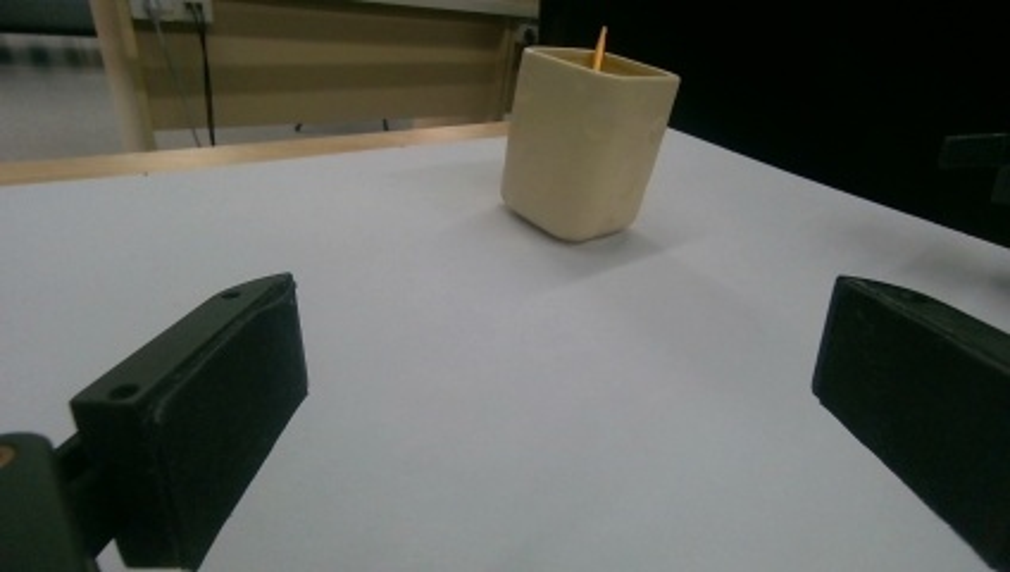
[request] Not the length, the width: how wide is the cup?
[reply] 9.9cm
